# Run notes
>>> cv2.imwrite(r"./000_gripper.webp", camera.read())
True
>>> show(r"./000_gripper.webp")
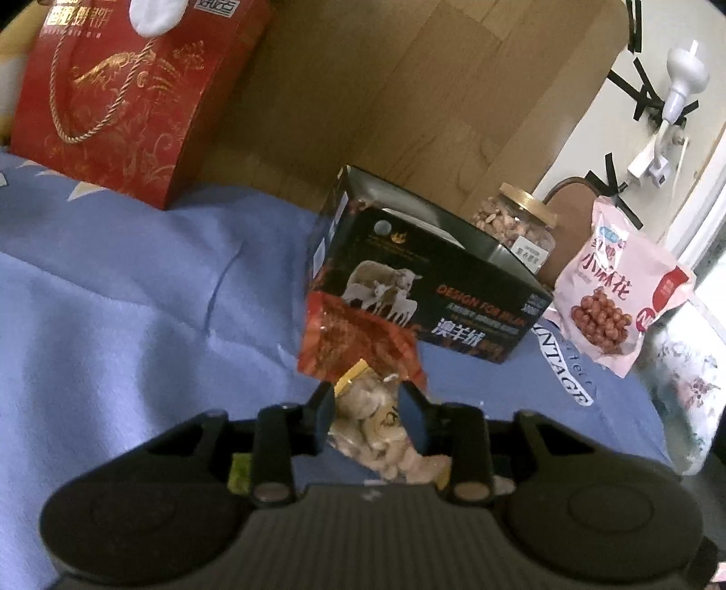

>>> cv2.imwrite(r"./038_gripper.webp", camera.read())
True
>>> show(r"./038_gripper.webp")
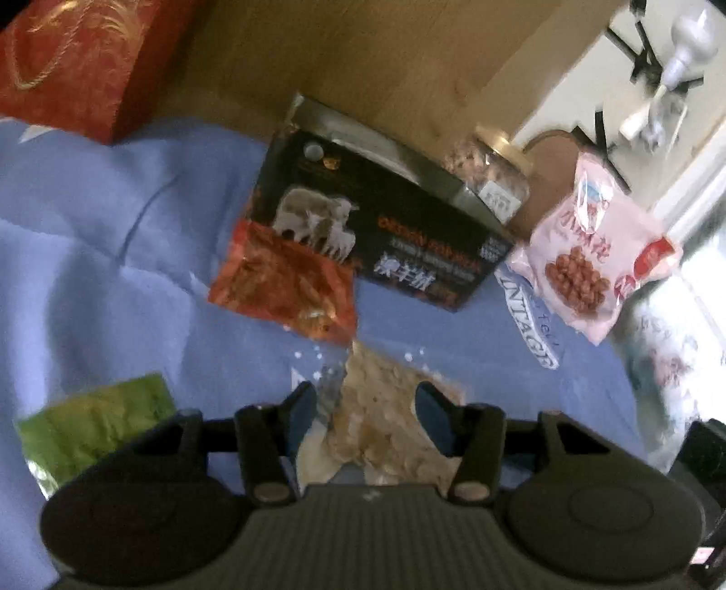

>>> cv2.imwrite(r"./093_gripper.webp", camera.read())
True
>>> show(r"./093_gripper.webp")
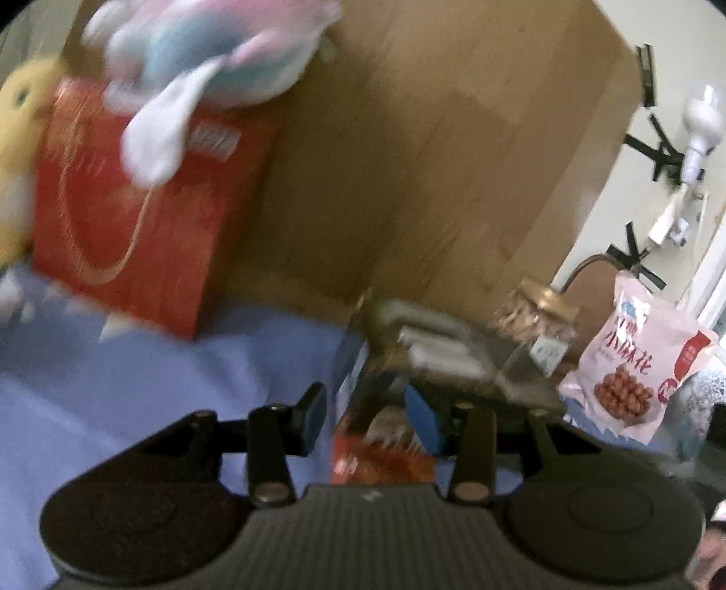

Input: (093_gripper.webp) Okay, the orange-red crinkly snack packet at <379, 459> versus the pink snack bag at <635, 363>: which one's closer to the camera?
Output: orange-red crinkly snack packet
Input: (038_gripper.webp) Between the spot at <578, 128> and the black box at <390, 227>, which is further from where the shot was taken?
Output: spot at <578, 128>
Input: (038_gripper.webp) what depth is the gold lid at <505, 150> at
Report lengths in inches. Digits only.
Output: 13.0
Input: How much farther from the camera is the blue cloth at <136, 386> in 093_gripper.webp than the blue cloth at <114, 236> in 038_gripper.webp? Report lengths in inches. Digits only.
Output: 2.3
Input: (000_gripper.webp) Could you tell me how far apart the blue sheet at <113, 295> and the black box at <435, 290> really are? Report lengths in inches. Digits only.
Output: 8.5
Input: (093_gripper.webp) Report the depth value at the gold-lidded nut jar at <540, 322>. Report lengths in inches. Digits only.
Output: 14.8
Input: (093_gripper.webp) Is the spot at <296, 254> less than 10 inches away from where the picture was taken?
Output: Nope.
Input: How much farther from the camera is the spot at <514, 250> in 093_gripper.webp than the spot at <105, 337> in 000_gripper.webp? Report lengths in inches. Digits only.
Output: 11.5
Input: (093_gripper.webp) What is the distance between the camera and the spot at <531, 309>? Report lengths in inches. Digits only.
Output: 15.1
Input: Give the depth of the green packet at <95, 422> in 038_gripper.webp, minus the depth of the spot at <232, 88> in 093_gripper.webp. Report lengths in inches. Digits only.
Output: -3.7
